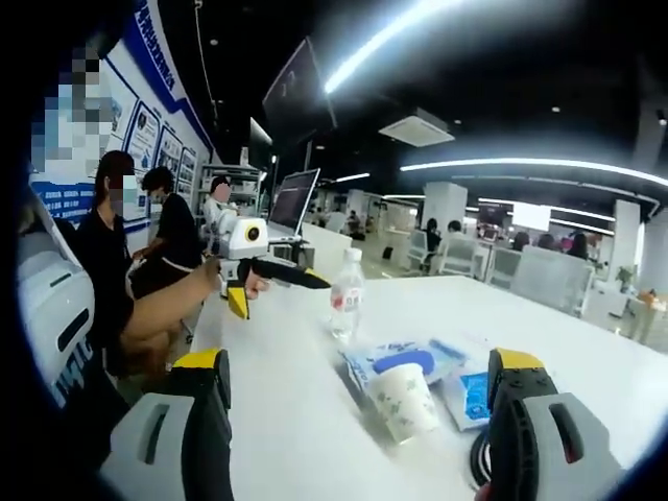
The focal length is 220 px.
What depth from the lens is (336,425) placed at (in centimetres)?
21.5

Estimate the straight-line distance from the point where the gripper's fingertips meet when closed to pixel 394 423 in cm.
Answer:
13.4

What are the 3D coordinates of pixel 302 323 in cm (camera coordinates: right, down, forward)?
(-11.5, 15.2, 46.9)

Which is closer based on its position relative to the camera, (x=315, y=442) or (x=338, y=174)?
(x=315, y=442)

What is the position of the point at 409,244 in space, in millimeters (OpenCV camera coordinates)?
(1022, -187, 3972)

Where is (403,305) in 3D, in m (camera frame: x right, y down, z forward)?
(0.148, 0.150, 0.638)

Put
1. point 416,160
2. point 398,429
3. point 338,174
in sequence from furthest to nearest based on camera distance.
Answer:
1. point 338,174
2. point 416,160
3. point 398,429

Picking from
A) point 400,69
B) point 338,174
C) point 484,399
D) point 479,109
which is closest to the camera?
point 484,399

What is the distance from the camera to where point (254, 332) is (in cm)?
39.1

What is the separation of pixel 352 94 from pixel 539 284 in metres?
3.174

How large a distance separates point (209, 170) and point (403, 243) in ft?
16.182

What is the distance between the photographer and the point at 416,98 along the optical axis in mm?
2404

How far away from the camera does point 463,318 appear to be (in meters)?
0.568

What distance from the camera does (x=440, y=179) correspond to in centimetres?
556.6

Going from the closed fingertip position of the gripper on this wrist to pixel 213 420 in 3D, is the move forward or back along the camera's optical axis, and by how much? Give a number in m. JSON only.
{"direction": "back", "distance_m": 0.077}

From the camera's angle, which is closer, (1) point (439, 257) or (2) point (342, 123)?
(1) point (439, 257)

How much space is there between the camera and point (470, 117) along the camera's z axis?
2.472 metres

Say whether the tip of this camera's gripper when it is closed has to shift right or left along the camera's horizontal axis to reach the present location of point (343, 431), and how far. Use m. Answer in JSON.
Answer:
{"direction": "left", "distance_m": 0.023}

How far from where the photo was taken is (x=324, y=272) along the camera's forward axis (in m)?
2.252

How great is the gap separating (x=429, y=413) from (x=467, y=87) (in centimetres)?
300.9

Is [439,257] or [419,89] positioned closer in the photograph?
[419,89]

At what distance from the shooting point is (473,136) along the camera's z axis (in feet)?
9.754

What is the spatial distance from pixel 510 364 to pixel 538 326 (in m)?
0.703

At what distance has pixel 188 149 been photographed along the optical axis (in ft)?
8.641

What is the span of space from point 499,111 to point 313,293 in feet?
10.628

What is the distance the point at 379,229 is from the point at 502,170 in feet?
11.418

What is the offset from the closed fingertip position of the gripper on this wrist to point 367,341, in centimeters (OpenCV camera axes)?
(1.7, 12.1, 29.7)
